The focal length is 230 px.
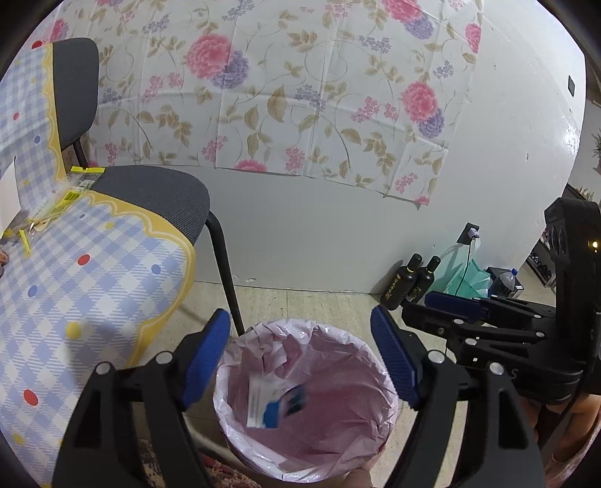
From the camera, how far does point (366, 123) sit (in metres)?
0.463

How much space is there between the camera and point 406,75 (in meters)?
0.378

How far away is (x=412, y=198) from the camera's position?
0.601m

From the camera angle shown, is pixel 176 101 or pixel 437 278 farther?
pixel 437 278

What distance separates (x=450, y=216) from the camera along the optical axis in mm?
649

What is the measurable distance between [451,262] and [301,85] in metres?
0.830

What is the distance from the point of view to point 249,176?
530 millimetres

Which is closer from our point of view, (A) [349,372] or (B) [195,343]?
(B) [195,343]

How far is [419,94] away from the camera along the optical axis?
0.407 m

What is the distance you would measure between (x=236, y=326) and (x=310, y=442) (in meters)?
0.311

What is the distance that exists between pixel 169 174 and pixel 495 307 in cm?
42.9

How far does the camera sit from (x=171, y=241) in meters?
0.207

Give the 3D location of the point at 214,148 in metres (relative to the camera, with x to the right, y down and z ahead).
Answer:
(-0.199, -0.245, 0.473)

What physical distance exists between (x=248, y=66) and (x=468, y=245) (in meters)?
0.941

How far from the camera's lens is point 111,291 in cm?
14.5

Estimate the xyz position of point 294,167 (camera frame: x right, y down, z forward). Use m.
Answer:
(-0.013, -0.205, 0.526)

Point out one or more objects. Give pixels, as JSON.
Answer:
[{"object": "white wall", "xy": [564, 143]}]

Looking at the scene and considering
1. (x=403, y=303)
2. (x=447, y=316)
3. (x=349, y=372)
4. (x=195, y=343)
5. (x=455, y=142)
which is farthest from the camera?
(x=403, y=303)
